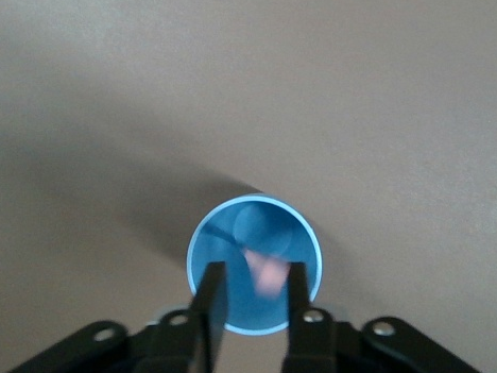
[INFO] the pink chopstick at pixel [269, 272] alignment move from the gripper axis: right: 0.1 cm, then down: 6.7 cm
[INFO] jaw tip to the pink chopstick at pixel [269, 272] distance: 16.3 cm
